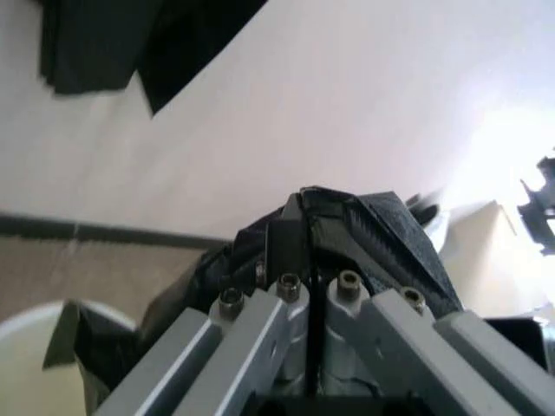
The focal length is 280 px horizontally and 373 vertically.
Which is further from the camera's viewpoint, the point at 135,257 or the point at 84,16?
the point at 135,257

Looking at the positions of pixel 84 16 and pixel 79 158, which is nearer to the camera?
pixel 84 16

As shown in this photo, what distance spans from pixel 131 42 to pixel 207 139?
27.6cm

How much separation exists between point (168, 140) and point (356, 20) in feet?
1.236

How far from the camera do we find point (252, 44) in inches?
17.24

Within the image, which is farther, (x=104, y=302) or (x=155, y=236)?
(x=155, y=236)

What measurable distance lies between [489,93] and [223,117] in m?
0.941

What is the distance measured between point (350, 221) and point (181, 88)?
0.300 metres

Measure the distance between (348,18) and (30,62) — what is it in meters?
0.451

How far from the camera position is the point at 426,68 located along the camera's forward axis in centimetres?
67.9

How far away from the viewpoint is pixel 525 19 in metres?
0.676

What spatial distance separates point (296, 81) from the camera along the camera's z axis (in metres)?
0.540

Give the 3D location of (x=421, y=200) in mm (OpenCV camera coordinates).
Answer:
(978, -62, 1882)

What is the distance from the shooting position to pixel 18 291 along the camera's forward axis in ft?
1.711

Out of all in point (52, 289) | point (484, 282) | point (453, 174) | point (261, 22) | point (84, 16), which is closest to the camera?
point (84, 16)

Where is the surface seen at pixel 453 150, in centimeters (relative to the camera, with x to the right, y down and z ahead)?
(82.8, -21.8, 129.3)

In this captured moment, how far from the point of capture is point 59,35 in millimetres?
248

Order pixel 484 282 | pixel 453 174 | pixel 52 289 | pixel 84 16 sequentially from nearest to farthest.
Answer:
pixel 84 16, pixel 52 289, pixel 453 174, pixel 484 282

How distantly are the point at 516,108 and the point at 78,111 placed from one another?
1.552 metres

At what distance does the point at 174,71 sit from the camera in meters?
0.346

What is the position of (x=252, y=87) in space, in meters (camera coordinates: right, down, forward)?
(-0.042, -0.171, 0.511)

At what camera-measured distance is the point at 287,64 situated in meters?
0.497

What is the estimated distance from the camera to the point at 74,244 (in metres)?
0.630
